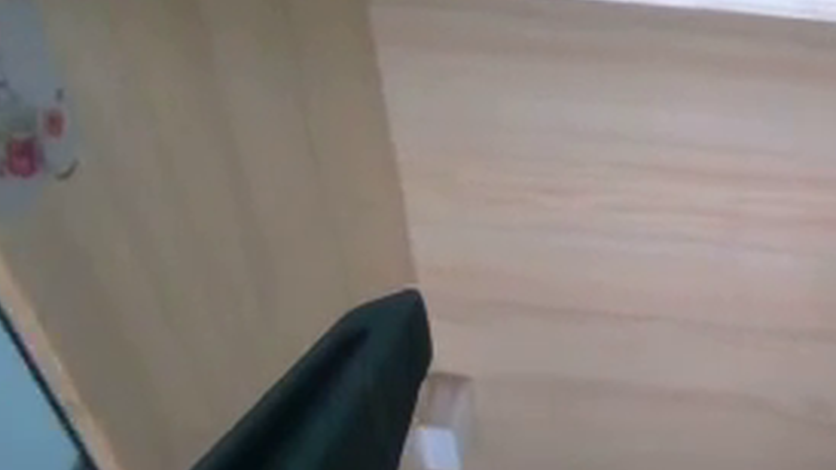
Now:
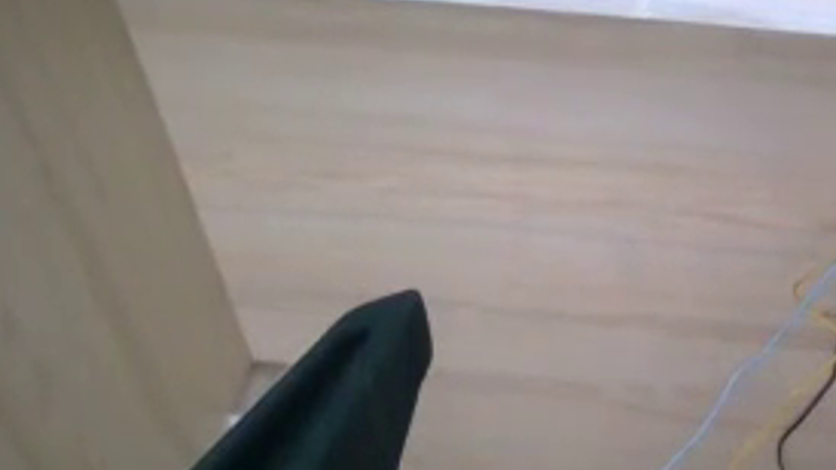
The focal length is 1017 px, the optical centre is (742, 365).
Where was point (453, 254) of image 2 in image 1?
[657, 270]
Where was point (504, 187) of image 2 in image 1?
[724, 204]
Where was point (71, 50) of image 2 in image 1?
[343, 69]
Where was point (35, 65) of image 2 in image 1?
[321, 85]
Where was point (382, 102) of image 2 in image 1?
[619, 120]
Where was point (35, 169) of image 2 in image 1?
[319, 187]
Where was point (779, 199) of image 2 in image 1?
out of view
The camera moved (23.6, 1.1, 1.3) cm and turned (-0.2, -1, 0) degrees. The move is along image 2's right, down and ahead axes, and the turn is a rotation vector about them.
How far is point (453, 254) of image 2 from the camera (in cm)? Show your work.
Same point in image 1: (657, 270)
Lens distortion: small
With the camera's turn undone = (657, 270) rotated by (0.2, 1, 0) degrees = (675, 267)
Disparity in x = 675 − 453 = 222 px
Pixels from centre = 675 − 742 = -67 px
Depth = (focal length × move right − pixels from centre × move ahead) / disparity = (1017 × 23.6 − (-67) × 1.3) / 222 = (24001.2 − (-87.1)) / 222 = 24088.3 / 222 = 108.5 cm
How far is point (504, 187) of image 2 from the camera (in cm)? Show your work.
Same point in image 1: (724, 204)
Lens distortion: small
With the camera's turn undone = (724, 204) rotated by (0.2, 1, 0) degrees = (742, 200)
Disparity in x = 742 − 504 = 238 px
Pixels from centre = 742 − 742 = 0 px
Depth = (focal length × move right − pixels from centre × move ahead) / disparity = (1017 × 23.6 − 0 × 1.3) / 238 = (24001.2 − 0) / 238 = 24001.2 / 238 = 100.8 cm
